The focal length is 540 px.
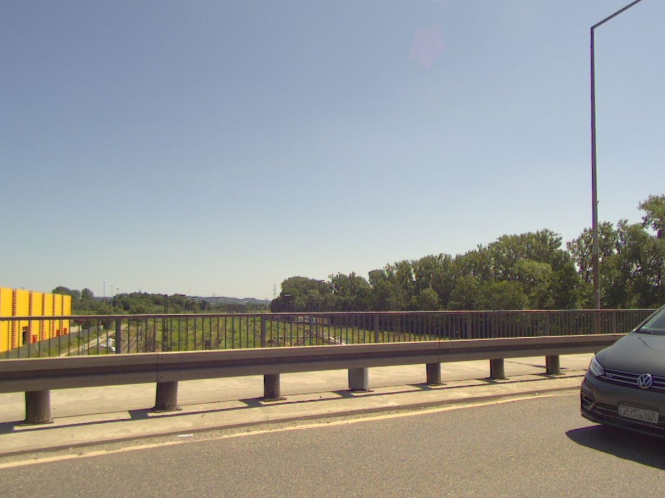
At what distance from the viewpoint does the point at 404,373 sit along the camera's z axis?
8.86 metres

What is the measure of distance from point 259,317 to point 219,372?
11.5 feet

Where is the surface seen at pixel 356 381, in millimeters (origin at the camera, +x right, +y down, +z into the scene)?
(322, 1734, 7320)

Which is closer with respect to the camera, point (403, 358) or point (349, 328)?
point (403, 358)

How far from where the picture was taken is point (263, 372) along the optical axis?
6325mm

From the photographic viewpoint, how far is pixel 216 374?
6030 mm

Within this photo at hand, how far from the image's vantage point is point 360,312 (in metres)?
10.8

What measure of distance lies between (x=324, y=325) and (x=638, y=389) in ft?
18.8

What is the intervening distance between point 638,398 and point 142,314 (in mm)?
6875

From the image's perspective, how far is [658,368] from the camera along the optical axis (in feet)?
18.3

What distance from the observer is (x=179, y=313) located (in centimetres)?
887

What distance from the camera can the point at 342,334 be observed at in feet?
34.3

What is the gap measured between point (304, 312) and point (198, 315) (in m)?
2.00

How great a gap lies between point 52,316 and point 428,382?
5.62 metres

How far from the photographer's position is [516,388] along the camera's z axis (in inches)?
311

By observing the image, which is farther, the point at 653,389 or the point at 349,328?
the point at 349,328

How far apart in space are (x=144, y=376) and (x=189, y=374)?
0.51m

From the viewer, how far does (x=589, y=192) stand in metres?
15.0

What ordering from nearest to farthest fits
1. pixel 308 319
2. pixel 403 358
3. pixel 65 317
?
pixel 403 358
pixel 65 317
pixel 308 319

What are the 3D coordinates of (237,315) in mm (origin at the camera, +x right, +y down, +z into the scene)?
(-1671, 1113, 9386)

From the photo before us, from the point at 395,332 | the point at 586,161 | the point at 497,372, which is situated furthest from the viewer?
the point at 586,161

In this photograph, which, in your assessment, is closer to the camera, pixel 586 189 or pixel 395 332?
pixel 395 332

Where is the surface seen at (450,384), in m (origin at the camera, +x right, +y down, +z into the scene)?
(1.72, 1.91, 7.92)
